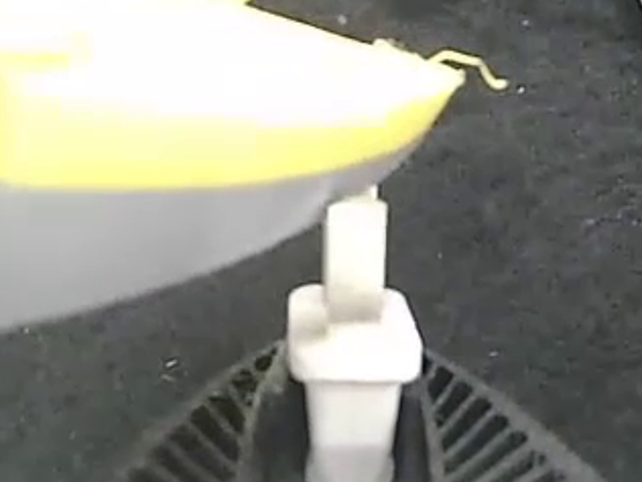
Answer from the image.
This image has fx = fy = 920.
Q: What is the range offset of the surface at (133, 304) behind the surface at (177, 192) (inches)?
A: 4.6 inches.
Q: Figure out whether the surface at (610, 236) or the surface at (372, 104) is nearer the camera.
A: The surface at (372, 104).
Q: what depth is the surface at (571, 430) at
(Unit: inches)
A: 6.7 inches.
